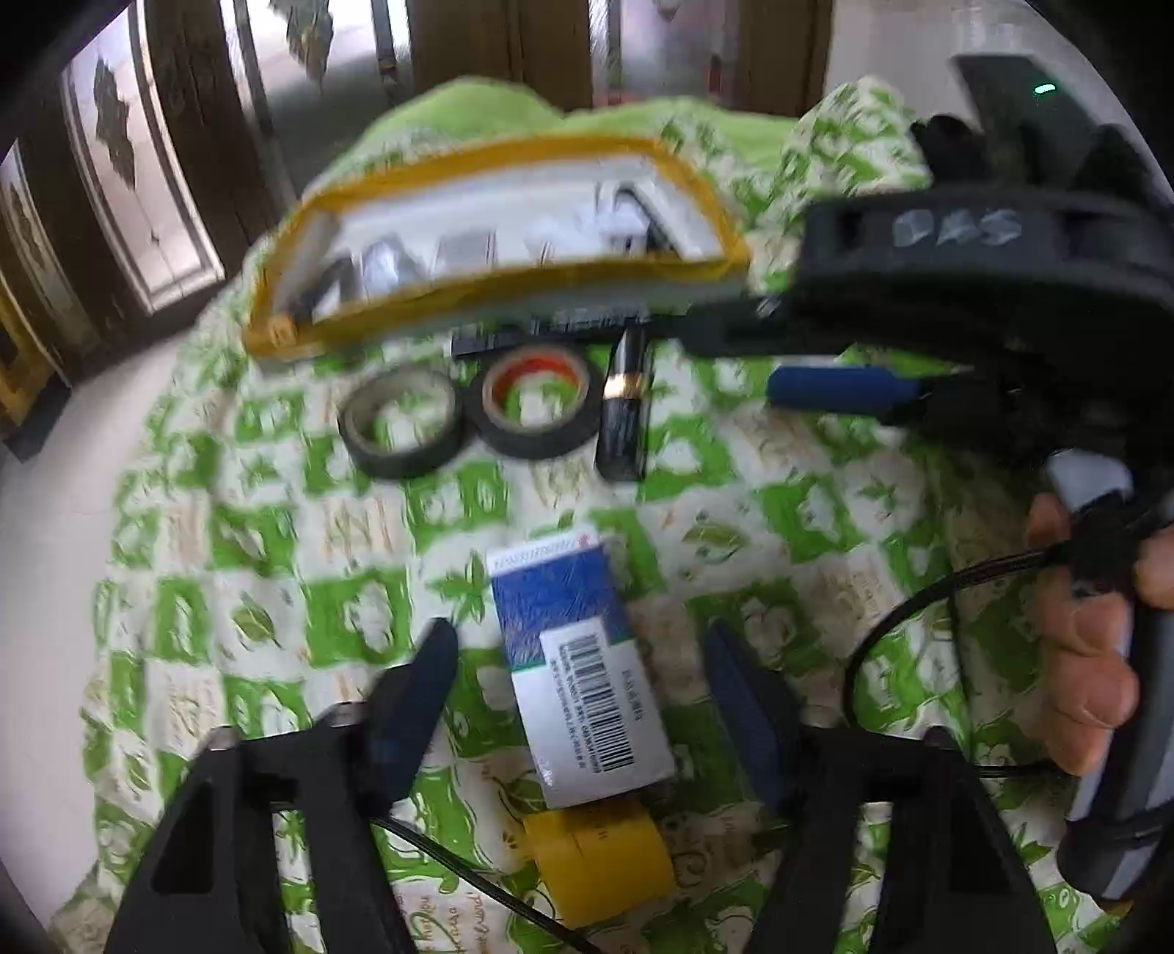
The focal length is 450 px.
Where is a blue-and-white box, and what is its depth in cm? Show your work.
Pixel: (580, 668)
Edge pixels: (513, 686), (639, 649)
Apparent size = sqrt((639 - 513)^2 + (686 - 649)^2) = 131 px
Physical size ≈ 3.4 cm
Distance = focal length * physical size / apparent size = 450 * 3.4 / 131 = 11.7 cm
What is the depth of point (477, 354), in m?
0.21
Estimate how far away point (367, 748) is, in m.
0.07
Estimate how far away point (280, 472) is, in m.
0.17
